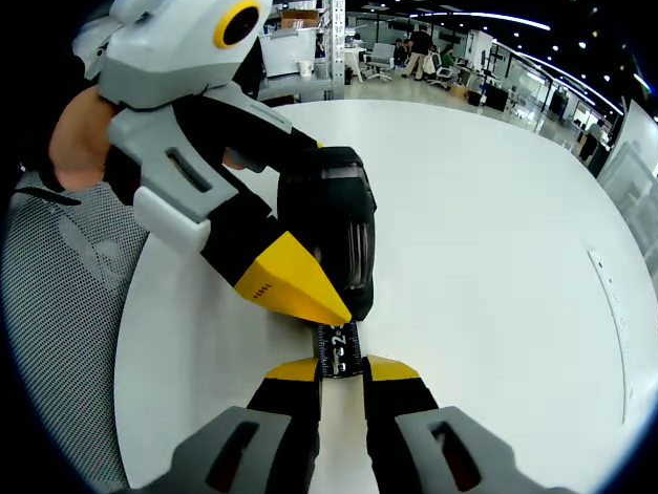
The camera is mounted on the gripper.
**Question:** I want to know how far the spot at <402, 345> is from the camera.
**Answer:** The range from the camera to the spot at <402, 345> is 12.5 cm.

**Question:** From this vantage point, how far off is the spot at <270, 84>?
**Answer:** The distance between the lens and the spot at <270, 84> is 80.9 cm.

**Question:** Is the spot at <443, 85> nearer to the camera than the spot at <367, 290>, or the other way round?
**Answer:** For the spot at <367, 290> versus the spot at <443, 85>, closer to the camera is the spot at <367, 290>.

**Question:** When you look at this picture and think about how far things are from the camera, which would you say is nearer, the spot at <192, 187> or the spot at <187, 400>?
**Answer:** Comparing how far the spot at <192, 187> and the spot at <187, 400> are from the camera, the nearer is the spot at <192, 187>.

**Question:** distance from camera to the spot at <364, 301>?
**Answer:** The depth at the spot at <364, 301> is 11.3 cm.

